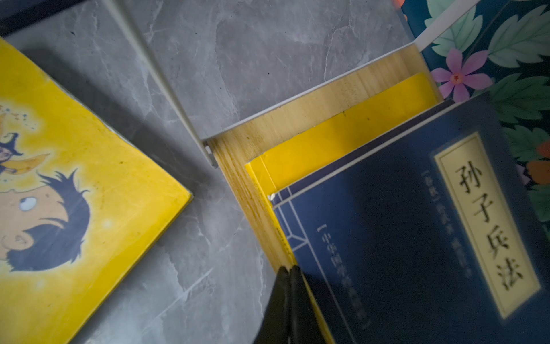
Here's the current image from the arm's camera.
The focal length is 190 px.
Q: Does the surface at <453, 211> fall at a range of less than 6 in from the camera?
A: yes
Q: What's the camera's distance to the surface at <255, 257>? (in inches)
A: 5.7 in
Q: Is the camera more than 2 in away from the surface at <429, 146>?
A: yes
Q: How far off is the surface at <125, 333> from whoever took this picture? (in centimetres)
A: 11.7 cm
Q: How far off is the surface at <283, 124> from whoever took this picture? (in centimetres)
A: 12.7 cm
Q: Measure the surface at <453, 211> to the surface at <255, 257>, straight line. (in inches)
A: 4.9 in
